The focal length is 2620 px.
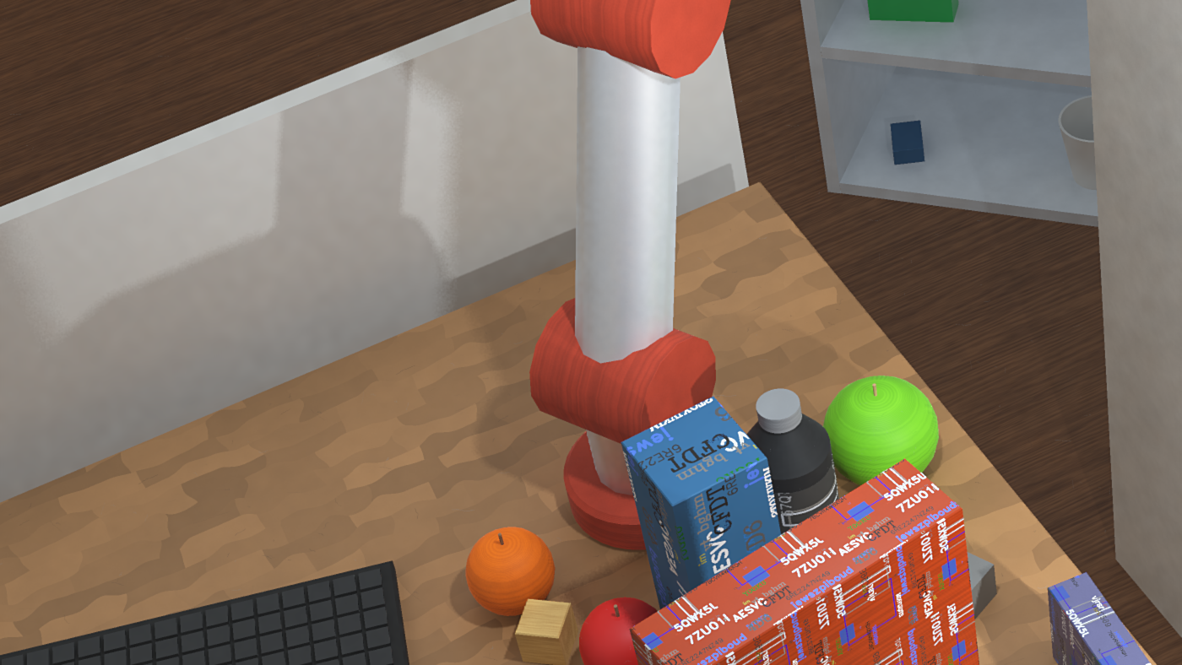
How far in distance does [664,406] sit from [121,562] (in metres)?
0.453

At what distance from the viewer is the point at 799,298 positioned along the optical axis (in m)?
2.056

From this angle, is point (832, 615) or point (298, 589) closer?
point (832, 615)

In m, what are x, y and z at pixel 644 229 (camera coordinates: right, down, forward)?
(0.036, -0.069, 1.756)

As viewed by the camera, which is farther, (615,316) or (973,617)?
(615,316)

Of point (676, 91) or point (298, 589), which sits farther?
point (298, 589)

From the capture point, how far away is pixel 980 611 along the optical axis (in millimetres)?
1796

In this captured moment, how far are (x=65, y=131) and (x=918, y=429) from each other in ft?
6.478

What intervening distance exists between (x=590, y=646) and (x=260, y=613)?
0.869ft

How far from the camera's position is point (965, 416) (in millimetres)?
2877

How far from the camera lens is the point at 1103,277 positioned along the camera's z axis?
2423 millimetres

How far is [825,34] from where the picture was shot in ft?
9.976

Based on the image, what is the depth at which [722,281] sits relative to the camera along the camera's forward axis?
208.6 centimetres

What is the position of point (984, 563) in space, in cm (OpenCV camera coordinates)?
(26.9, 15.8, 178.7)

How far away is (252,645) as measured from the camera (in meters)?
1.867

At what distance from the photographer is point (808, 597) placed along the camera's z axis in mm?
1426

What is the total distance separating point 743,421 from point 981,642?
0.283 metres
